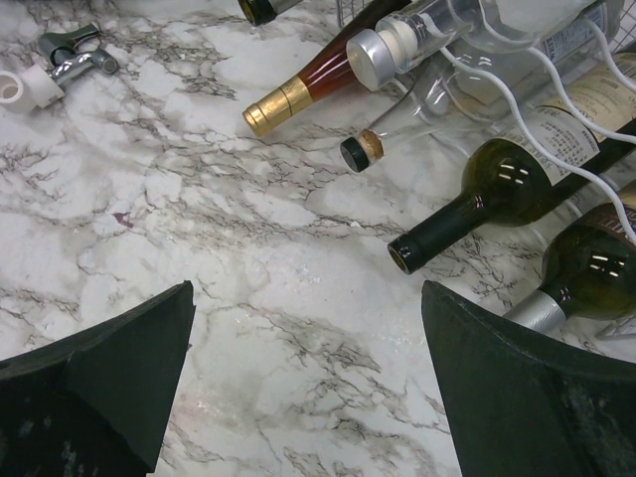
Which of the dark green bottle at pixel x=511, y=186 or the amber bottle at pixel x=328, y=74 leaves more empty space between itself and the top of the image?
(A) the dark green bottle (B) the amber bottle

A

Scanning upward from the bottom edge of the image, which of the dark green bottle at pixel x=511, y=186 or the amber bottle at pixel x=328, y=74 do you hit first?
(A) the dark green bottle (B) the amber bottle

A

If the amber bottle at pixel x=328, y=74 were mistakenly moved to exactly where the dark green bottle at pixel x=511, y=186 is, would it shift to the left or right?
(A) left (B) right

B

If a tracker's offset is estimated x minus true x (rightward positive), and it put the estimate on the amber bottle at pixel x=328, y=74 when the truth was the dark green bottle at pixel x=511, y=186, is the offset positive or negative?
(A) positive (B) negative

B

